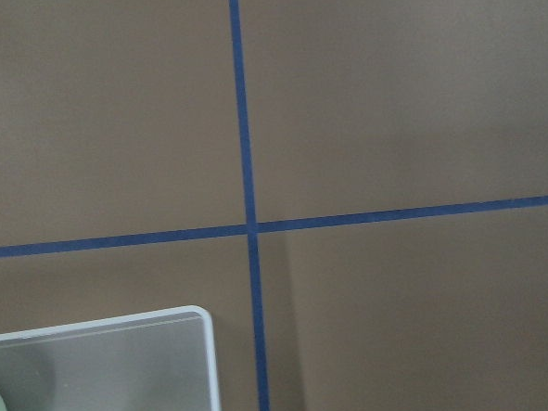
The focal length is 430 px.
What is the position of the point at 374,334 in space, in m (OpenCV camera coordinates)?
(0.096, 0.123, 0.413)

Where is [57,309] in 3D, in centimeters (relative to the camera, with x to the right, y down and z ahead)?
(-20.0, 9.6, 40.1)

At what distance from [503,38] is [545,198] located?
180mm

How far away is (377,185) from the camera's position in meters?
0.436

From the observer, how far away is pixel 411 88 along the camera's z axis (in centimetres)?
45.4

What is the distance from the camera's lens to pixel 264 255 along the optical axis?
0.419 m

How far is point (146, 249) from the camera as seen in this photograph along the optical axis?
0.414m

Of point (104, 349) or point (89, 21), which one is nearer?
point (104, 349)

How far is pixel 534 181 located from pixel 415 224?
137mm

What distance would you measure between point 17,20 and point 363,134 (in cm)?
37.5

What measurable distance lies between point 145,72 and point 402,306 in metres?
0.348

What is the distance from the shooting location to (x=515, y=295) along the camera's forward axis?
426 millimetres

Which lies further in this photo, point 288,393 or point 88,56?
point 88,56

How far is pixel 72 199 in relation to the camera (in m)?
0.418

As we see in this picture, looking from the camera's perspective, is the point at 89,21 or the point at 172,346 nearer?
the point at 172,346

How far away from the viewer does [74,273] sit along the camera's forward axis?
1.336 feet

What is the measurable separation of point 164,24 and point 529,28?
39.9 cm

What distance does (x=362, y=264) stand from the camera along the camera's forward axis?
1.386 feet

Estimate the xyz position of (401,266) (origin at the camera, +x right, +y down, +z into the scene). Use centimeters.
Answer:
(12.5, 6.0, 42.4)

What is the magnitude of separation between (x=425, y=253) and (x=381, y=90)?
0.175 meters

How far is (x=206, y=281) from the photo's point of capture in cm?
41.2
